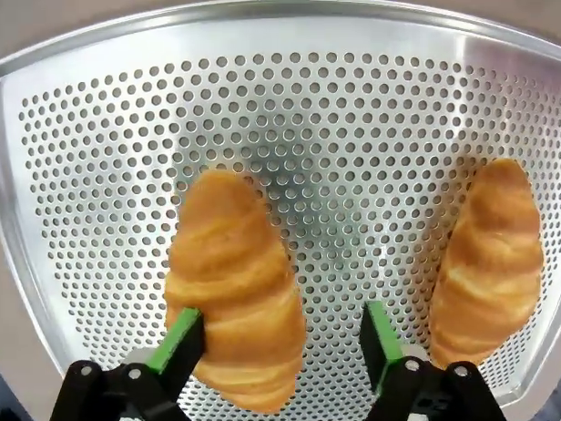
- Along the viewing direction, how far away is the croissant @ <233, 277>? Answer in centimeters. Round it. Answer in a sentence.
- The distance between the lens and the croissant @ <233, 277> is 13 centimeters.
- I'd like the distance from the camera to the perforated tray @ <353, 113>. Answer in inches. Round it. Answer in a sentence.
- From the viewpoint of this photo, the perforated tray @ <353, 113> is 6 inches away.
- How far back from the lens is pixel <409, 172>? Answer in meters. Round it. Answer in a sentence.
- The range from the camera to pixel <409, 172> is 0.16 meters.
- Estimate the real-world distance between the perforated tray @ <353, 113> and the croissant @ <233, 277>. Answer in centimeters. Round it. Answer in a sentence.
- Measured in 3D, the distance from the perforated tray @ <353, 113> to the croissant @ <233, 277> is 9 centimeters.
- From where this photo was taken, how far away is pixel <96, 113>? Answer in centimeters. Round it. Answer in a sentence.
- Seen from the camera, pixel <96, 113> lies at a depth of 14 centimeters.
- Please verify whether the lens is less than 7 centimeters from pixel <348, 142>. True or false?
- False
